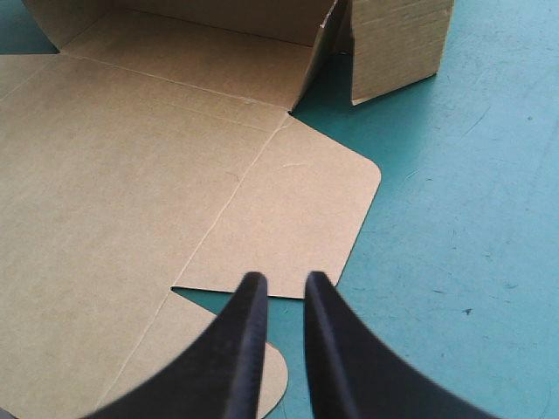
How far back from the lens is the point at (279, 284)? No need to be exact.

279 mm

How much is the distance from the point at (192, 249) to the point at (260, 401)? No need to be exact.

109 mm

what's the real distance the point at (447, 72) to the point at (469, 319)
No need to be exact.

234 mm

